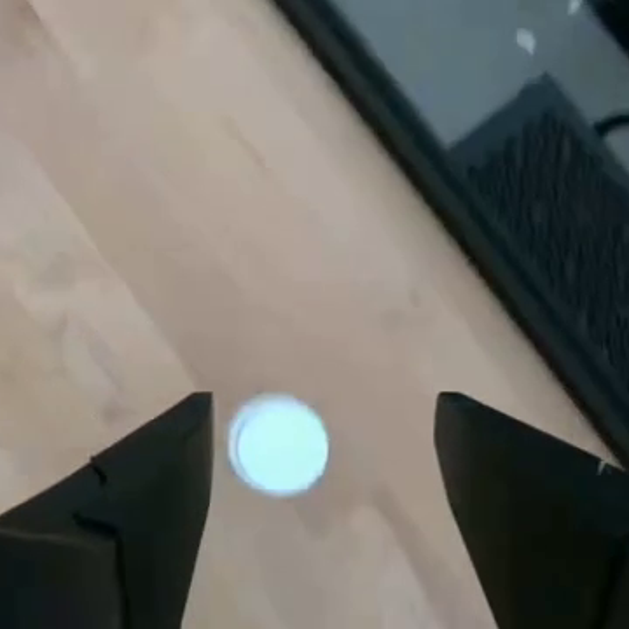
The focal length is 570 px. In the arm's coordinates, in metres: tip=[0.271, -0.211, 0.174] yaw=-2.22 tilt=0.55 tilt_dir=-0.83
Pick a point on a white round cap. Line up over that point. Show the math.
White round cap: pixel (278, 444)
Spot straight below the gripper: (265, 414)
Error right in the picture ≈ 0.005 m
Error up in the picture ≈ -0.011 m
Picture right, in the arm's axes = (cos(yaw), sin(yaw)) = (cos(-2.22), sin(-2.22)) = (-0.605, -0.797)
Picture up, in the arm's axes = (-sin(yaw), cos(yaw)) = (0.797, -0.605)
Move = error right * picture right + error up * picture up = 0.005 * (-0.605, -0.797) + (-0.011) * (0.797, -0.605) = (-0.012, 0.003) m
Target = tip + move = (0.271, -0.211) + (-0.012, 0.003) = (0.259, -0.208) m
Distance to move = sqrt((-0.012)^2 + 0.003^2) = 0.012 m
Lined up before moving (within 0.02 m)? 0.012 < 0.02, so yes
